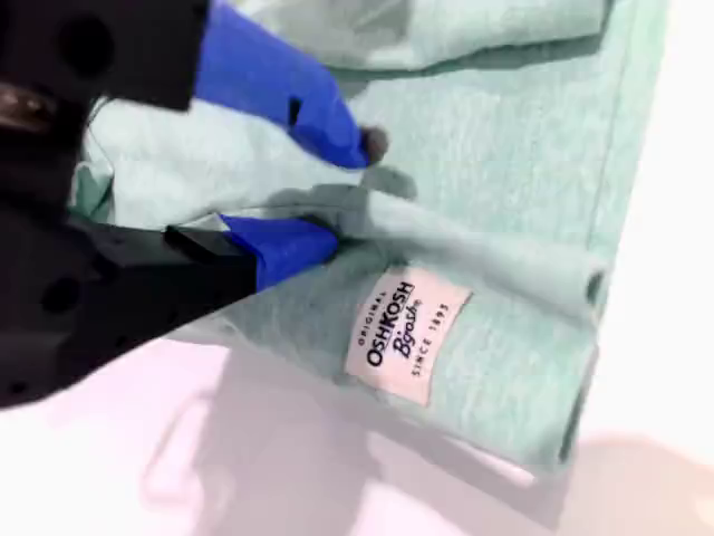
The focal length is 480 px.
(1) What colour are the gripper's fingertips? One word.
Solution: Blue
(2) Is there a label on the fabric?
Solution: Yes, there is a label with printed text on the fabric.
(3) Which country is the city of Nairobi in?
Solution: Nairobi is in Kenya.
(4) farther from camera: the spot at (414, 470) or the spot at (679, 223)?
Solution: That would be the spot at (414, 470).
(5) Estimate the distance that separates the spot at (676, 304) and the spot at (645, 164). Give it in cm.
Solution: approx 2.8 centimetres
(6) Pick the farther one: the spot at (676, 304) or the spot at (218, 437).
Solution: Farther: the spot at (218, 437)
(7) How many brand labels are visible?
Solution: Just one
